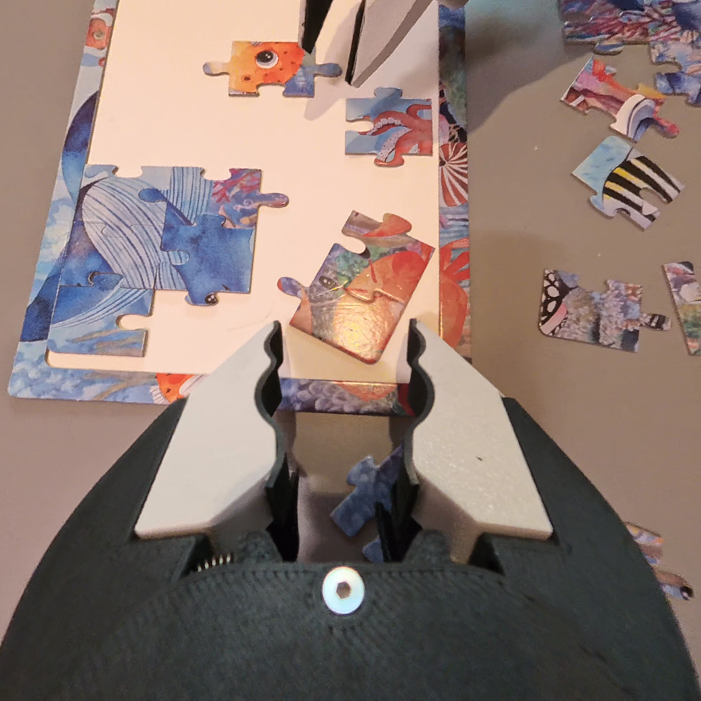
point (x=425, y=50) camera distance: 19.5 cm.
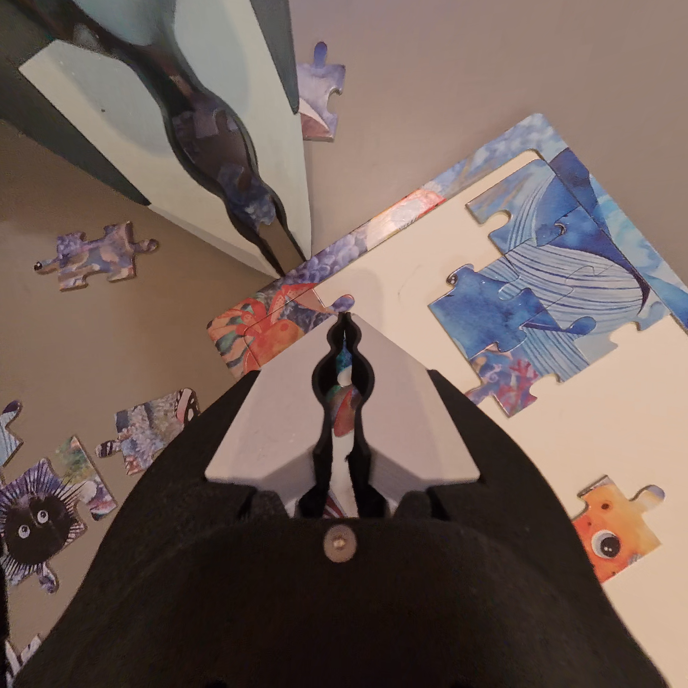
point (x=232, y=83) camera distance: 9.4 cm.
